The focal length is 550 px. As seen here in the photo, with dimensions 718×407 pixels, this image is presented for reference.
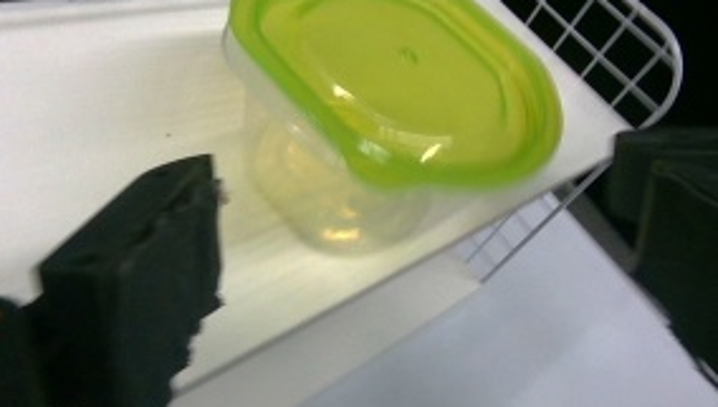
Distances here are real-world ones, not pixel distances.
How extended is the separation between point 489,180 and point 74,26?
0.164m

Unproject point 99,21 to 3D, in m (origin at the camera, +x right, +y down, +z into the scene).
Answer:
(-0.101, -0.071, 0.212)

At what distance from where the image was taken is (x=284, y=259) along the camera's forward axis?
180 millimetres

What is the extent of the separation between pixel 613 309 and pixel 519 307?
0.356ft

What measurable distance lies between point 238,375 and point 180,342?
275 millimetres

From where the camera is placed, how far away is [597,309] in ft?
1.647

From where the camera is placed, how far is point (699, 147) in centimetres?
14.5

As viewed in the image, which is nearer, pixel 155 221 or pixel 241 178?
pixel 155 221

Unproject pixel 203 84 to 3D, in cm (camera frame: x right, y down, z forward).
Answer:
(-6.0, -4.6, 21.2)

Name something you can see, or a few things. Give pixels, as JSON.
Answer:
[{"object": "white wire basket", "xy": [602, 8]}, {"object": "container", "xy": [388, 97]}]

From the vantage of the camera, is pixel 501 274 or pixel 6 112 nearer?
pixel 6 112

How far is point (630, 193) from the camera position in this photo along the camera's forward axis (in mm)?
155

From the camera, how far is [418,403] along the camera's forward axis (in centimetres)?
38.7

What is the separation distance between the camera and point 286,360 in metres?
0.359

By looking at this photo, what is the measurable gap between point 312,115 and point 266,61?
2.2 centimetres

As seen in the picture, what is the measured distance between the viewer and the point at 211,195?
0.092 metres

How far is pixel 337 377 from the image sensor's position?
0.366 metres

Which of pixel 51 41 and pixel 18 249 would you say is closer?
pixel 18 249
